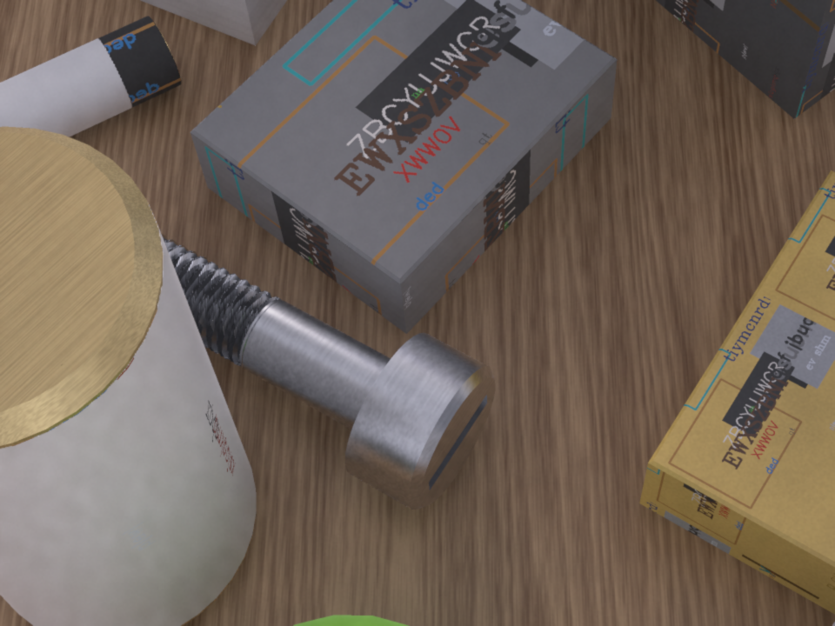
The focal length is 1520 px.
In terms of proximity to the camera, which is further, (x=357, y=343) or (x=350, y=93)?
(x=350, y=93)

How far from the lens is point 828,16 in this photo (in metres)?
0.379

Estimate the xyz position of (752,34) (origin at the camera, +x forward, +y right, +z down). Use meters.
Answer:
(0.407, 0.090, -0.075)

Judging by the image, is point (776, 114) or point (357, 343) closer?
point (357, 343)

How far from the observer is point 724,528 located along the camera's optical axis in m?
0.347

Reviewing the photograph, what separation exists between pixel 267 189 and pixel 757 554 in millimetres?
149

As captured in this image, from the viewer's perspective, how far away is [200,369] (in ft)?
0.979

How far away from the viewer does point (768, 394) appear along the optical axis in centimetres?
34.8

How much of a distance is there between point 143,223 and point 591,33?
7.99 inches

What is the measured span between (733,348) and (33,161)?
0.552ft

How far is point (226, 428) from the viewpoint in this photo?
327 mm

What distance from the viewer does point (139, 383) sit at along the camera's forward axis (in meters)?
0.265

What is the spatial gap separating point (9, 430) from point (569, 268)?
184 mm

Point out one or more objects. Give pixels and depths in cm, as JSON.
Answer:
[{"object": "bolt", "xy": [350, 382], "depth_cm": 35.3}]

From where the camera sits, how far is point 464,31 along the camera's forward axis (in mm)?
401

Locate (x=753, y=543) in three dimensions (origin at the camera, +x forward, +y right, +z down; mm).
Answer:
(344, 76, 52)

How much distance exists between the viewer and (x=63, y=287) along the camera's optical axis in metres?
0.260
